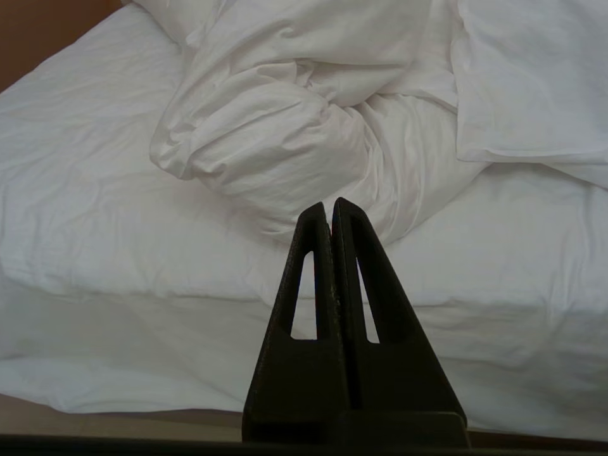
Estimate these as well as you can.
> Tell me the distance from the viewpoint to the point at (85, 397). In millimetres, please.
About 604 millimetres
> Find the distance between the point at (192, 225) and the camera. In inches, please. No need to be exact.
About 19 inches
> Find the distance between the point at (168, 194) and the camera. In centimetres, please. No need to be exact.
About 53 centimetres
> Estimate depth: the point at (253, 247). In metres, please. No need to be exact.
About 0.47 metres
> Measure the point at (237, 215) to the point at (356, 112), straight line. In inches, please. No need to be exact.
About 7 inches
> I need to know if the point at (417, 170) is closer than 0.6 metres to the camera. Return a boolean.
True
